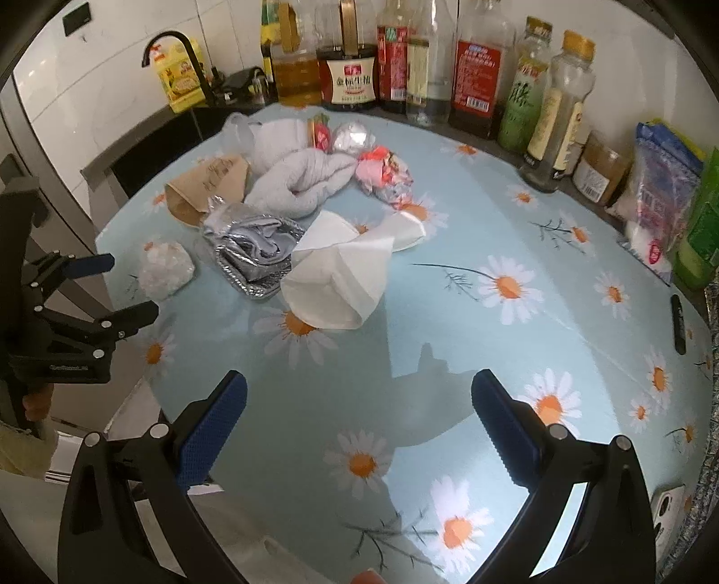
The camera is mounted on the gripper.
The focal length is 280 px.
Along the optical axis, what's the offset from the spot at pixel (x=426, y=458) to the daisy-print tablecloth @ (x=450, y=315)?
=> Roughly 1.8 inches
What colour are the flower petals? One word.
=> White
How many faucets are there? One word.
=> One
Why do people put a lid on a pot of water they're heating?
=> So it boils faster
From the camera's point of view, is the spot at pixel (x=441, y=407) or the spot at pixel (x=318, y=97) farther away?
=> The spot at pixel (x=318, y=97)
Which of the spot at pixel (x=419, y=358) and the spot at pixel (x=316, y=488) is at the greater distance from the camera?
=> The spot at pixel (x=419, y=358)
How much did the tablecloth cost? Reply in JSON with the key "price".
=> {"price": "can't tell from the photo"}
